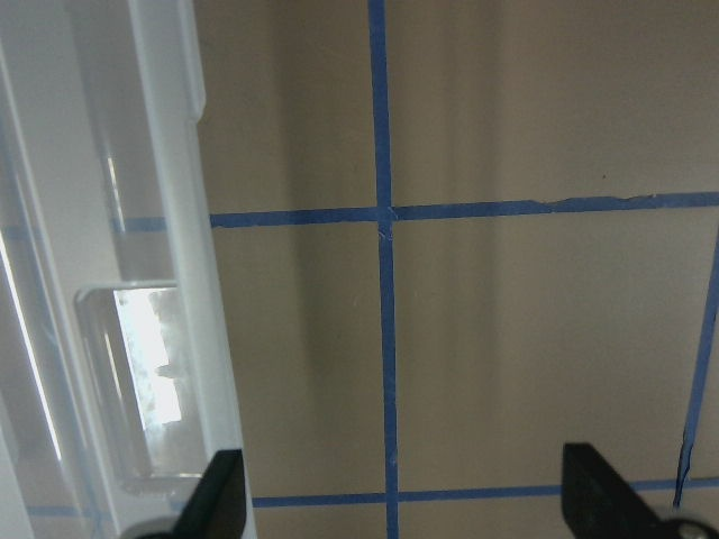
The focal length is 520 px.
(1) From this vantage point, how far off is pixel column 318, row 131, in centimetres? Digits only.
Solution: 34.2
(2) Tell me how far into the scene pixel column 630, row 457 sits, measured from the camera. (in centimetres) Digits only.
Solution: 42.2
(3) How far does pixel column 561, row 246 lie from the point of view of this shot, in centimetres? Digits only.
Solution: 36.7
(4) How far are pixel column 561, row 246 and pixel column 630, row 457 from each other, in centimetres? Digits only.
Solution: 19.5
(5) Judging from the image, how far is pixel column 318, row 131 from pixel column 663, row 347, in centimetres? Digits only.
Solution: 30.1
(6) I'd like the distance from the camera to pixel column 663, row 347. (in centimetres) Digits only.
Solution: 39.2
(7) Not the pixel distance, the real one: how far is pixel column 436, row 210 from pixel column 348, row 372, in centimetres? Digits only.
Solution: 14.0
